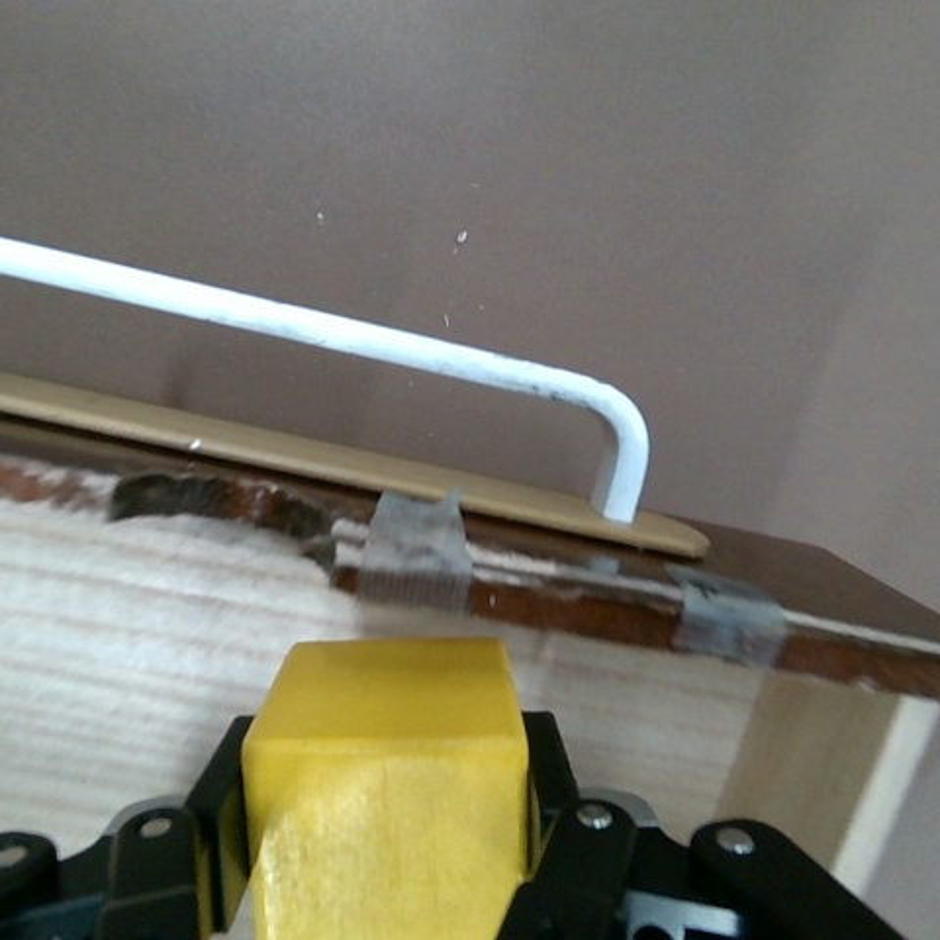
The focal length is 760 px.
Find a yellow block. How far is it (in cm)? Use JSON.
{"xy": [382, 784], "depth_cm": 12.9}
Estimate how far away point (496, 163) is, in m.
0.284
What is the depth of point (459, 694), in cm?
14.7
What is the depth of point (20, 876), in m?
0.101
